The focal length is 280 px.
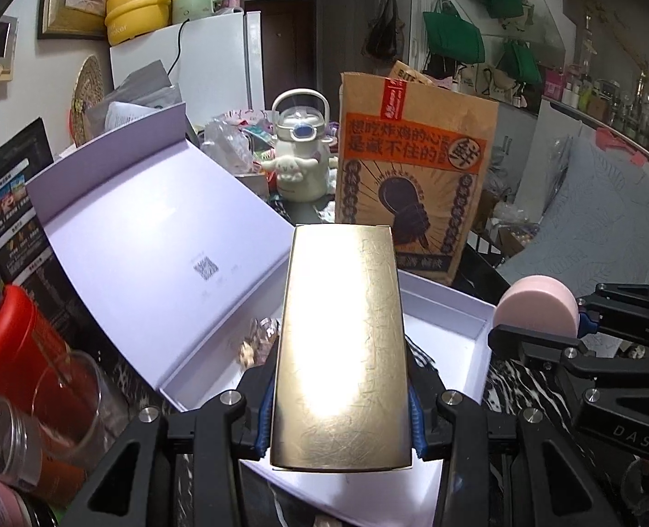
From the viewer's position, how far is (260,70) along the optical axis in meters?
0.760

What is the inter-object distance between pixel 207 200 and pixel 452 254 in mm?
284

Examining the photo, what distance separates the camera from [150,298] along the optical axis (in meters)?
0.211

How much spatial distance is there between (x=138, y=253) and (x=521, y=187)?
6.155 ft

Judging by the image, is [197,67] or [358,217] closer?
[358,217]

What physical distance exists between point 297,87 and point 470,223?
379.0cm

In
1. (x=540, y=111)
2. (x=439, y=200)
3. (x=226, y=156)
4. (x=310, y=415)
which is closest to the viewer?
(x=310, y=415)

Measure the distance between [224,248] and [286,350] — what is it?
20.2cm

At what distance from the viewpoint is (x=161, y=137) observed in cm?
28.9

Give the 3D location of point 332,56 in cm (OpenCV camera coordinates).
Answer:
(6.6, -239.2, 261.5)

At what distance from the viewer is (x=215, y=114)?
2.600 feet

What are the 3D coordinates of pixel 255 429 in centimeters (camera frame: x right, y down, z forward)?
(-2.0, 4.7, 6.8)

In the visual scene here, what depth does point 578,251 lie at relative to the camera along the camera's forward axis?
1.730ft

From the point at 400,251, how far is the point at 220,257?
0.192 meters

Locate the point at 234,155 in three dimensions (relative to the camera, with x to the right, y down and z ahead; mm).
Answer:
(-141, -168, 401)

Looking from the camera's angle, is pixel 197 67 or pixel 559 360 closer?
pixel 559 360

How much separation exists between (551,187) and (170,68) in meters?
1.840

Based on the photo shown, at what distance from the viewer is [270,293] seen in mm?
289

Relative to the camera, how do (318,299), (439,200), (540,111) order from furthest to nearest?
1. (540,111)
2. (439,200)
3. (318,299)

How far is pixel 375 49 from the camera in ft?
5.360

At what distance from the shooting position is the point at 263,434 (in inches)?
2.68

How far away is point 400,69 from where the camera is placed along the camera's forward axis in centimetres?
22.7

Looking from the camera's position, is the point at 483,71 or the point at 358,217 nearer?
the point at 358,217
